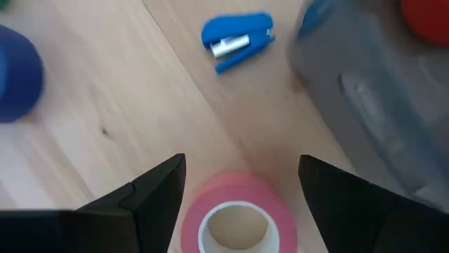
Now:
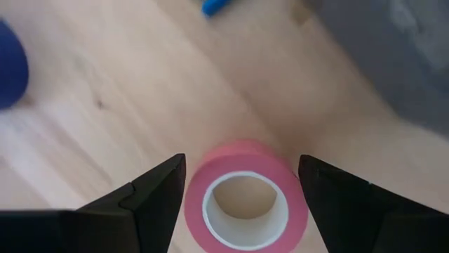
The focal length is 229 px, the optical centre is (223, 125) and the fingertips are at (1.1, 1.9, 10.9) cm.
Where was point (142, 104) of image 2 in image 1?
[144, 136]
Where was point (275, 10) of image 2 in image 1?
[276, 77]
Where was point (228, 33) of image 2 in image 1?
[232, 88]
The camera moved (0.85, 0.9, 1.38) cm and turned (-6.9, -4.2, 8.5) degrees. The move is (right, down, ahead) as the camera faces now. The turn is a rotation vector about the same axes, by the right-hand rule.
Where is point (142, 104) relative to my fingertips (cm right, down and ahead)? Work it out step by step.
Same point in image 1: (144, 136)
Lens distortion: small
Without the rotation = (144, 136) rotated by (6.9, 4.2, -8.5) degrees = (163, 119)
Disparity in x = 163 - 142 = 21 px
Pixels from centre = 163 - 223 = -60 px
Depth = (focal length × move right - pixels from centre × move ahead) / disparity = (229 × 0.85 - (-60) × 1.38) / 21 = (194.65 - (-82.8)) / 21 = 277.45 / 21 = 13.2 cm
Right of the camera = (x - centre x) × depth / focal length = (142 - 223) × 13.2 / 229 = -4.7 cm
Down from the camera = (y - centre y) × depth / focal length = (104 - 125) × 13.2 / 229 = -1.2 cm
From the fingertips = (right, down, depth) - fingertips = (-4.7, -1.2, 13.2) - (1.1, 1.9, 10.9) = (-5.8, -3.1, 2.3) cm
Is that point where the fingertips would close? no
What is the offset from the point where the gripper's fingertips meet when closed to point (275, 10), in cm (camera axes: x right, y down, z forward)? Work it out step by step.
Same point in image 1: (276, 77)
Lens distortion: small
Without the rotation = (276, 77) rotated by (6.9, 4.2, -8.5) degrees = (286, 37)
Disparity in y = 37 - 10 = 27 px
Pixels from centre = 37 - 125 = -88 px
Depth = (focal length × move down - pixels from centre × move ahead) / disparity = (229 × 0.9 - (-88) × 1.38) / 27 = (206.1 - (-121.44)) / 27 = 327.54 / 27 = 12.1 cm
Right of the camera = (x - centre x) × depth / focal length = (275 - 223) × 12.1 / 229 = 2.7 cm
Down from the camera = (y - centre y) × depth / focal length = (10 - 125) × 12.1 / 229 = -6.1 cm
From the fingertips = (right, down, depth) - fingertips = (2.7, -6.1, 12.1) - (1.1, 1.9, 10.9) = (1.6, -8.0, 1.2) cm
Is that point where the fingertips would close? no
